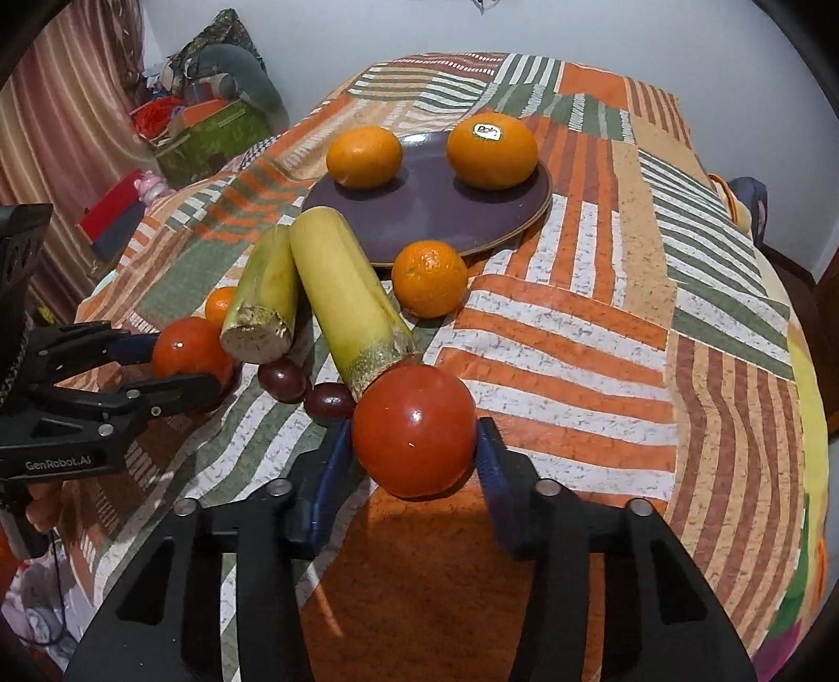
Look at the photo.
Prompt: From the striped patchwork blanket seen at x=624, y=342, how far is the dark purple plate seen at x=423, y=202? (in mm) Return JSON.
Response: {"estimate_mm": 173}

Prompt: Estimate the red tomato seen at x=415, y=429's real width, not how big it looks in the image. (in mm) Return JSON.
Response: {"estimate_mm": 41}

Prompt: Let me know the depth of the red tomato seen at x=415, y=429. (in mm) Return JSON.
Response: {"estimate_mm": 94}

